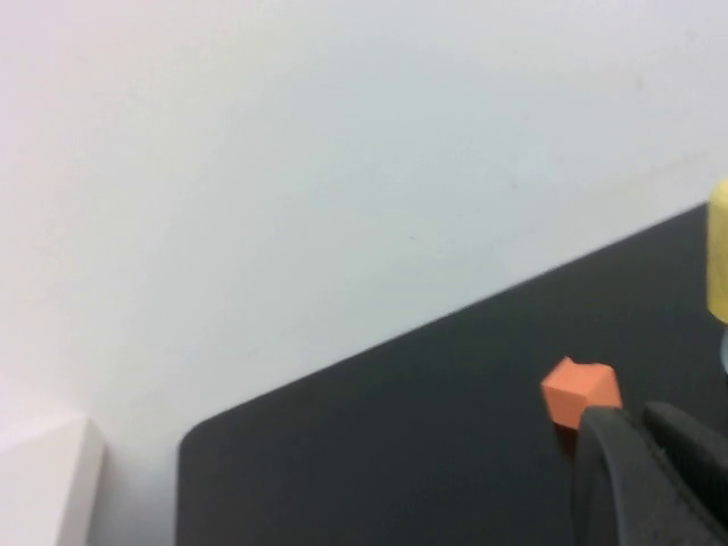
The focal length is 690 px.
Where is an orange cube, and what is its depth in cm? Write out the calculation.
Position in the image: (582, 390)
Opposite edges: (547, 405), (614, 371)
Apparent size = sqrt((614 - 547)**2 + (405 - 371)**2) = 75 px
Physical size ~ 5.8 cm
Depth = focal length * physical size / apparent size = 690 * 5.8 / 75 = 53.4 cm
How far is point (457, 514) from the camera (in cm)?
50.6
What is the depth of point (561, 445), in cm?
53.2
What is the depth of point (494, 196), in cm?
75.8
